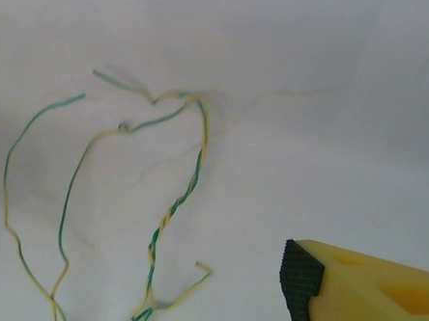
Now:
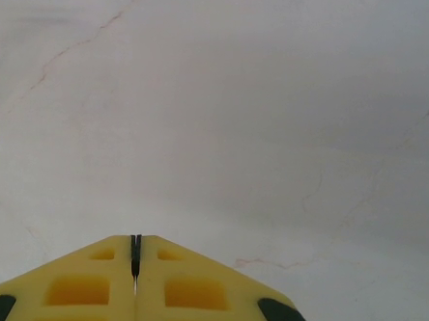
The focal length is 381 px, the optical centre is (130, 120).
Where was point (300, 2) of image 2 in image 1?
[326, 163]
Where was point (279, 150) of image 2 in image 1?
hidden
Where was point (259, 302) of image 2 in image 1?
on the gripper
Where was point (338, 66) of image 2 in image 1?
[346, 214]
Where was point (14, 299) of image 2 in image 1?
on the gripper
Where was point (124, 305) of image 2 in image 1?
on the gripper
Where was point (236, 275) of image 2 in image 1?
on the gripper
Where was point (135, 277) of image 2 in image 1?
on the gripper
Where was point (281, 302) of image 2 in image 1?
on the gripper
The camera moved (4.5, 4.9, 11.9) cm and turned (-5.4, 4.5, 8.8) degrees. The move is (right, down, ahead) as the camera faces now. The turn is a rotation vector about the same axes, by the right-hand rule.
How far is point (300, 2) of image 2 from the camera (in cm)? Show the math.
Same point in image 1: (326, 163)
Lens distortion: small
With the camera's turn undone = (326, 163) rotated by (5.4, -4.5, -8.8) degrees = (291, 99)
Shift in y = 99 - 2 = 97 px
Pixels from centre = 99 - 120 = -21 px
Depth = (focal length * move down - pixels from centre * move ahead) / shift = (381 * 4.9 - (-21) * 11.9) / 97 = (1866.9 - (-249.9)) / 97 = 2116.8 / 97 = 21.8 cm
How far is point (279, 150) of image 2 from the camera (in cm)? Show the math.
Same point in image 1: hidden, so can't triangulate
Depth by eye: about 19.7 cm
